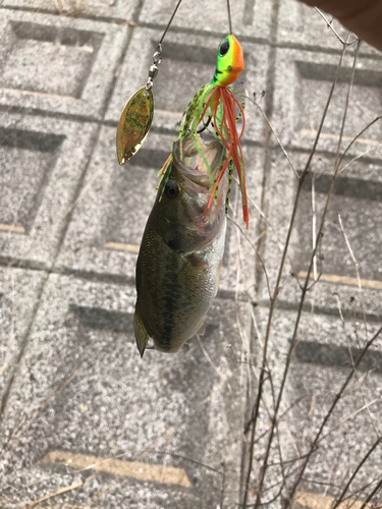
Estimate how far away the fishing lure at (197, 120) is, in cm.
24.3
